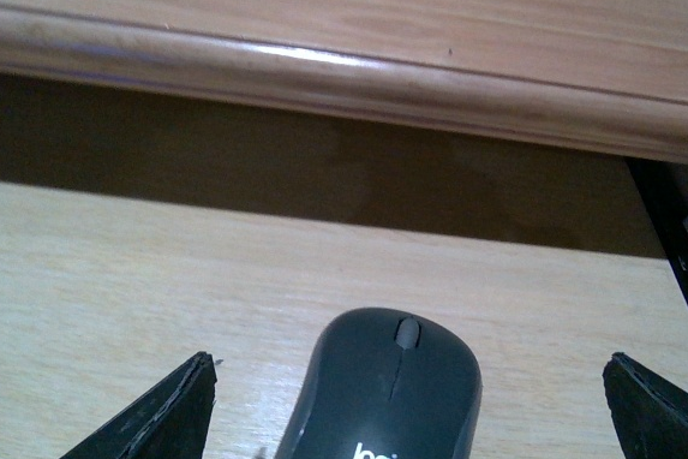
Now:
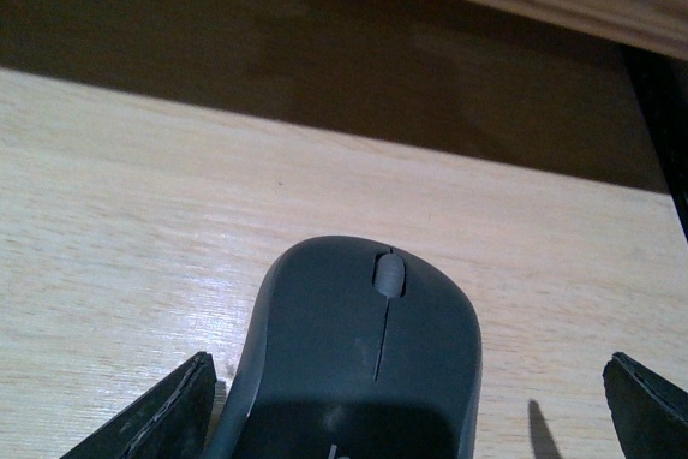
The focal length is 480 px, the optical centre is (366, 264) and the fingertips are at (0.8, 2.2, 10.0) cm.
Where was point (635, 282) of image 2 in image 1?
[636, 334]
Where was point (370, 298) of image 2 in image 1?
[391, 349]
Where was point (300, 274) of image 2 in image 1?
[343, 334]
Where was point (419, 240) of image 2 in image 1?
[448, 307]
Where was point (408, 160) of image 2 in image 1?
[439, 247]
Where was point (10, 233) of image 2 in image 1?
[158, 313]
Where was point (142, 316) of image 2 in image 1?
[247, 368]
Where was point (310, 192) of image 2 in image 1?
[364, 276]
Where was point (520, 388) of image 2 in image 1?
[536, 420]
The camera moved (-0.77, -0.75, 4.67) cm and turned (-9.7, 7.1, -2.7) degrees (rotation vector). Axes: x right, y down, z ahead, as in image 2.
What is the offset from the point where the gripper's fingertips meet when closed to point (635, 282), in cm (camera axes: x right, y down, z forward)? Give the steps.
In image 1: (636, 334)
Lens distortion: small
With the camera's turn undone = (636, 334) rotated by (9.7, -7.1, 2.7) degrees = (558, 261)
Disparity in x = 558 - 635 = -77 px
Pixels from centre = 558 - 366 = 192 px
Depth = (focal length * move right - pixels from centre * move ahead) / disparity = (480 * (-0.77) - 192 * 4.67) / (-77) = (-369.6 - 896.64) / (-77) = -1266.24 / (-77) = 16.4 cm
Right of the camera = (x - centre x) * depth / focal length = (635 - 366) * 16.4 / 480 = 9.2 cm
Down from the camera = (y - centre y) * depth / focal length = (282 - 264) * 16.4 / 480 = 0.6 cm
Offset = (right, down, depth) - fingertips = (9.2, 0.6, 16.4) - (0.8, 2.2, 10.0) = (8.4, -1.6, 6.4) cm
If I closed now, would that point be between the fingertips? no
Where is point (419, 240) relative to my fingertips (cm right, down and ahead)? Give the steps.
In image 1: (448, 307)
Lens distortion: small
With the camera's turn undone = (448, 307) rotated by (9.7, -7.1, 2.7) degrees = (387, 228)
Disparity in x = 387 - 419 = -32 px
Pixels from centre = 387 - 366 = 21 px
Depth = (focal length * move right - pixels from centre * move ahead) / disparity = (480 * (-0.77) - 21 * 4.67) / (-32) = (-369.6 - 98.07) / (-32) = -467.67 / (-32) = 14.6 cm
Right of the camera = (x - centre x) * depth / focal length = (419 - 366) * 14.6 / 480 = 1.6 cm
Down from the camera = (y - centre y) * depth / focal length = (240 - 264) * 14.6 / 480 = -0.7 cm
Offset = (right, down, depth) - fingertips = (1.6, -0.7, 14.6) - (0.8, 2.2, 10.0) = (0.8, -2.9, 4.6) cm
If I closed now, would that point be between the fingertips? no
